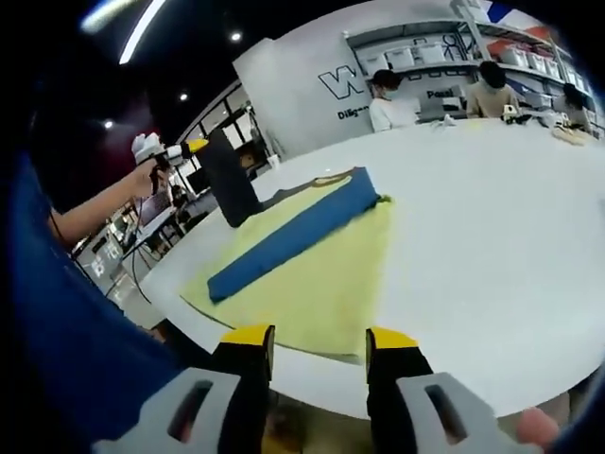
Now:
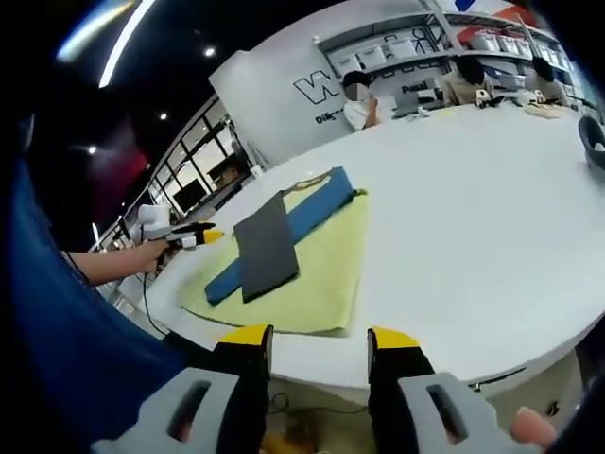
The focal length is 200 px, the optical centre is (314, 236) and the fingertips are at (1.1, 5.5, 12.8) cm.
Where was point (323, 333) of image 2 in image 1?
[335, 356]
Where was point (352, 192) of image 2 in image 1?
[375, 197]
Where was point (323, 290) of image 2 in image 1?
[337, 303]
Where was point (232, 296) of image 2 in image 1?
[236, 295]
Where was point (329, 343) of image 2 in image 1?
[340, 367]
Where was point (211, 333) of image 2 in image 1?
[212, 333]
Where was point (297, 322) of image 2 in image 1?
[306, 337]
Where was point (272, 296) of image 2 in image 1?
[281, 301]
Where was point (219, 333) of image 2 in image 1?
[221, 333]
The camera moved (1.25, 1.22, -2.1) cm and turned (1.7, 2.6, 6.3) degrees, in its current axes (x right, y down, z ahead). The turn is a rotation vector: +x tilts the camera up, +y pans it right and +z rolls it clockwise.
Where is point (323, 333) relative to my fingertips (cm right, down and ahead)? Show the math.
In image 1: (335, 356)
Lens distortion: too large to triangulate
Depth by eye ≈ 15.9 cm
Right of the camera ≈ 0.8 cm
Down from the camera ≈ 8.4 cm
From the fingertips = (right, down, depth) - fingertips = (0.8, 8.4, 15.9) - (1.1, 5.5, 12.8) = (-0.3, 2.9, 3.1) cm
Between the fingers? no
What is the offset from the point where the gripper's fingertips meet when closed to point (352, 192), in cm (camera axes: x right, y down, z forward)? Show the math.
In image 1: (375, 197)
Lens distortion: small
With the camera's turn undone = (375, 197) rotated by (-1.7, -2.6, -6.3) degrees = (361, 198)
Disparity in x = 361 - 352 = 9 px, too small to triangulate
Depth by eye ≈ 33.7 cm
Right of the camera ≈ 6.6 cm
Down from the camera ≈ -7.7 cm
From the fingertips = (right, down, depth) - fingertips = (6.6, -7.7, 33.7) - (1.1, 5.5, 12.8) = (5.5, -13.2, 20.9) cm
Between the fingers? no
